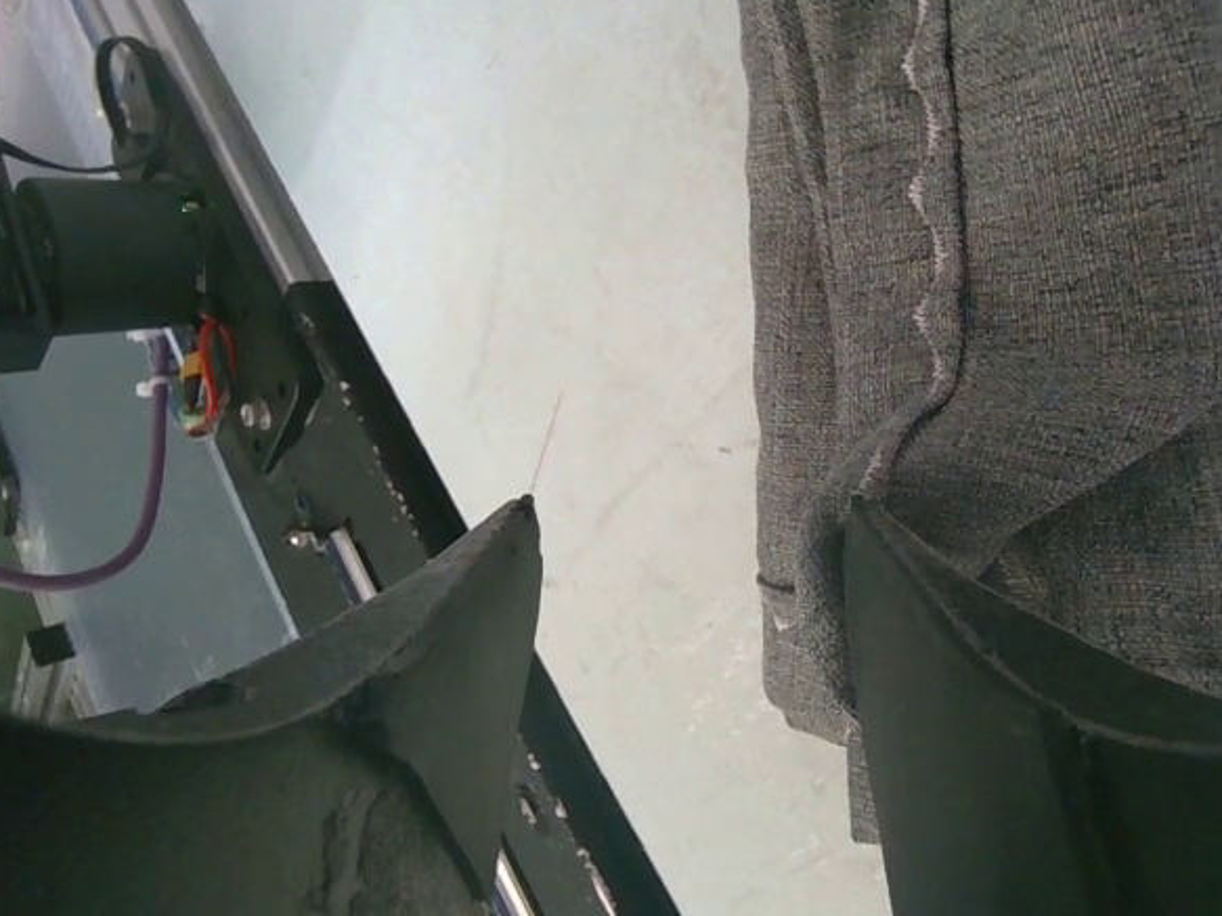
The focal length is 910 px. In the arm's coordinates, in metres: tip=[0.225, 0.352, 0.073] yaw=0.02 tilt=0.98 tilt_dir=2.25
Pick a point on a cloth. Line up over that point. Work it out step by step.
Cloth: at (1040, 227)
Spot straight below the gripper: (828, 472)
Offset right in the image ≈ 0.039 m
Offset up in the image ≈ 0.047 m
Image right, in the arm's axes = (cos(yaw), sin(yaw)) = (cos(0.02), sin(0.02)) = (1.000, 0.020)
Image up, in the arm's axes = (-sin(yaw), cos(yaw)) = (-0.020, 1.000)
Move = offset right × image right + offset up × image up = 0.039 × (1.000, 0.020) + 0.047 × (-0.020, 1.000) = (0.038, 0.048) m
Goal = tip + move = (0.225, 0.352) + (0.038, 0.048) = (0.263, 0.400) m
Distance to move = √(0.038² + 0.048²) = 0.061 m
Lined up before the move (within 0.02 m)? 0.061 ≥ 0.02, so no
